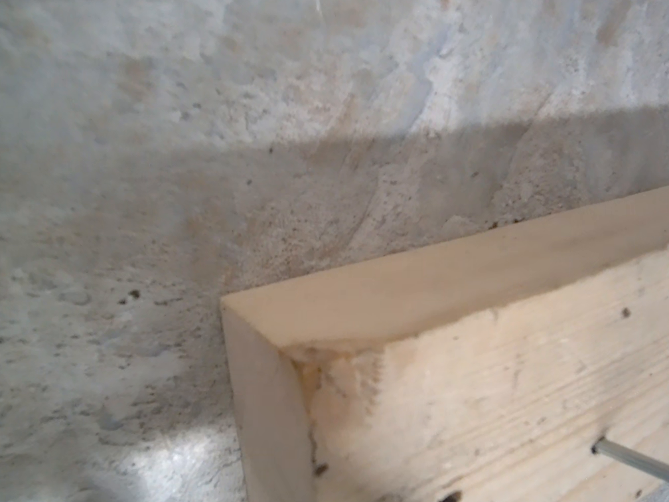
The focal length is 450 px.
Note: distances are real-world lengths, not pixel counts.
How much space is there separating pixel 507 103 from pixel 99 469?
0.132 m

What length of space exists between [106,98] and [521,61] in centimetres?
10.5

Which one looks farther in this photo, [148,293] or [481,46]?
[481,46]

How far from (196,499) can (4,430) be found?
0.044 metres

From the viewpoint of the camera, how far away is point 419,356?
0.073m

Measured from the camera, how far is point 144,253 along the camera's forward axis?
85mm

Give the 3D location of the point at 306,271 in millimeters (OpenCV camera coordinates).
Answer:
(-7, 5, 106)

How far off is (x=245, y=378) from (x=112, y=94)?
55 mm

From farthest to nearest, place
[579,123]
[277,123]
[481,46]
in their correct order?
[579,123]
[481,46]
[277,123]

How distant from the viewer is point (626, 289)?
10.5 centimetres

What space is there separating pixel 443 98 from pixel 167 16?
0.067 metres

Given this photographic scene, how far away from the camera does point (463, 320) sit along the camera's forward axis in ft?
0.255

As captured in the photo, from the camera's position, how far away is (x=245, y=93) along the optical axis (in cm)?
9.2

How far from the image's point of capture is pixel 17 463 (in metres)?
0.078

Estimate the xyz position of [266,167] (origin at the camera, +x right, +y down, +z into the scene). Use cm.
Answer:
(-1.5, -1.6, 9.6)

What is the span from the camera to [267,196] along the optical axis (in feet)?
0.319

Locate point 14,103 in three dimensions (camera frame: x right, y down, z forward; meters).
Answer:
(-0.052, -0.022, 0.071)

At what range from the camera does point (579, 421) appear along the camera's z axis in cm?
10.5

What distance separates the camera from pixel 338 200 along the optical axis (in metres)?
0.107

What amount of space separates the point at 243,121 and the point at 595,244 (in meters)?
0.090

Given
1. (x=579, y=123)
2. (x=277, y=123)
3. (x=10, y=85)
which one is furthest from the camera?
(x=579, y=123)

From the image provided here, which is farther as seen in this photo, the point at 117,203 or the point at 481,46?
the point at 481,46

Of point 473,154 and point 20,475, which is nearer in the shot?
point 20,475
